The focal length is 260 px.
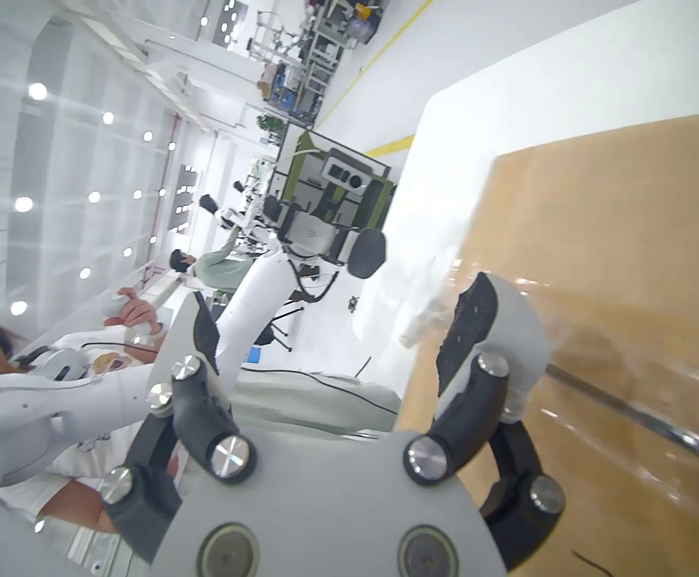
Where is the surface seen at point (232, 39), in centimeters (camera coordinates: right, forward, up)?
(-200.1, 479.1, 461.3)

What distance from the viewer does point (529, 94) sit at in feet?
1.081

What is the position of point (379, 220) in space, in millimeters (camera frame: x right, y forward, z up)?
(310, 1925, 418)

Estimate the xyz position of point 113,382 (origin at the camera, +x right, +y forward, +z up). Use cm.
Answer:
(-33.3, 37.6, -15.8)

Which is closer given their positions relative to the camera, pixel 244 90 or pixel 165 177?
pixel 244 90

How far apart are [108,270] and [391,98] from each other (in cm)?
558.7

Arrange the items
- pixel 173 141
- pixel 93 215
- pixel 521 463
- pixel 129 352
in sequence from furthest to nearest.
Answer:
pixel 173 141 > pixel 93 215 > pixel 129 352 > pixel 521 463

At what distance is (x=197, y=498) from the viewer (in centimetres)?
5.0

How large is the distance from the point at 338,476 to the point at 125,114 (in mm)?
6187

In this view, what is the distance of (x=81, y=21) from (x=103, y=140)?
1.623 meters

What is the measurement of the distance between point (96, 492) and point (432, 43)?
2961 mm

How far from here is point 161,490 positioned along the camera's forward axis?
0.063 metres

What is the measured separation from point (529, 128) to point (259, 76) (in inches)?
220.31

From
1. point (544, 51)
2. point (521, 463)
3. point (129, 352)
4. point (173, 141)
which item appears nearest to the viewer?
point (521, 463)

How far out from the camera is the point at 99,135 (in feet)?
12.578

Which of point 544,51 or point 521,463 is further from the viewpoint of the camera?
point 544,51

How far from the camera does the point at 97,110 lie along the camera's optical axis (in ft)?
12.048

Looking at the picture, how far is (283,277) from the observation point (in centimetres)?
41.8

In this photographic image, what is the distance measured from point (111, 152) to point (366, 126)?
4.350 meters

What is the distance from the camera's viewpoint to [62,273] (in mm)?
3832

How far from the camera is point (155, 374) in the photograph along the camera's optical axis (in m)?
0.084

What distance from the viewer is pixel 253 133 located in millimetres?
5437
